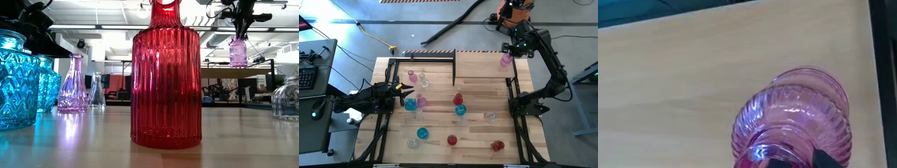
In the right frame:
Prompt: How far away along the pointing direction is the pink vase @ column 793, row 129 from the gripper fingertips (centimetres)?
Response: 1 cm

